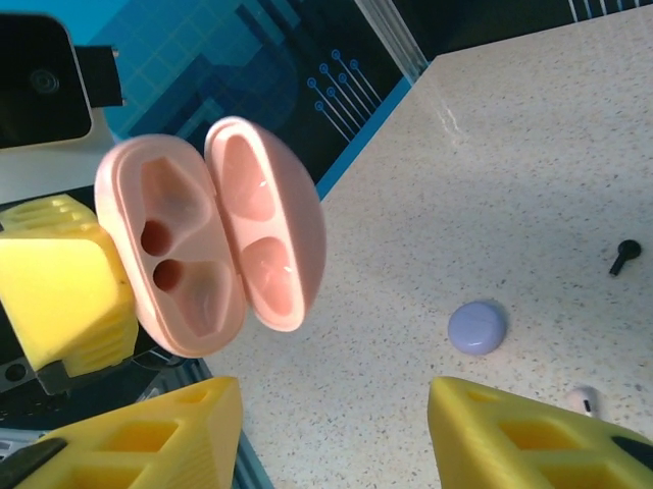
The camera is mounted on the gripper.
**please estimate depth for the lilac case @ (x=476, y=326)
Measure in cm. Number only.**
34.7

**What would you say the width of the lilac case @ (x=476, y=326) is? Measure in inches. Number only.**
2.0

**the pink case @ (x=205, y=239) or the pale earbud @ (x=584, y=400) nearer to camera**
pink case

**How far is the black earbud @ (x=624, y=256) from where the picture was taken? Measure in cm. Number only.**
31.2

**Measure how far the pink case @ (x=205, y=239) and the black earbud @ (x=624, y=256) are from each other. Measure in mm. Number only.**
345

